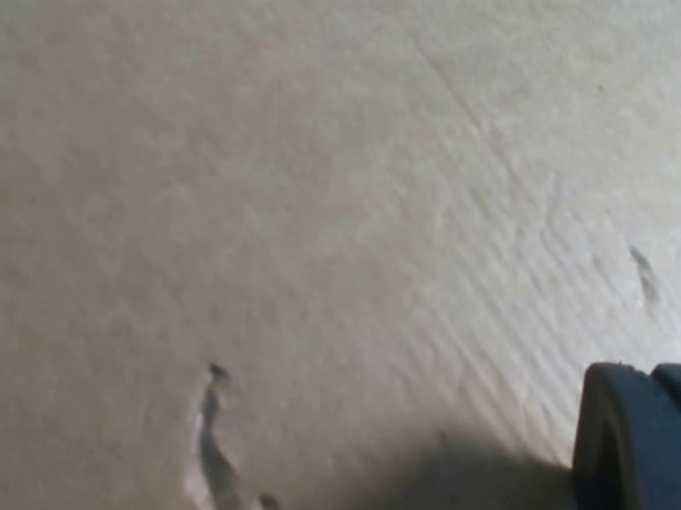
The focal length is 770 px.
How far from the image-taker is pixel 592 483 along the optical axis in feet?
0.36

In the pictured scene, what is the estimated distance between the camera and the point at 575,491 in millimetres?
118

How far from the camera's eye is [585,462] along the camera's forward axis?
112mm

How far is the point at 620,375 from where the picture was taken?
0.364 ft

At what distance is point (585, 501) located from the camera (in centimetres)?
11.3
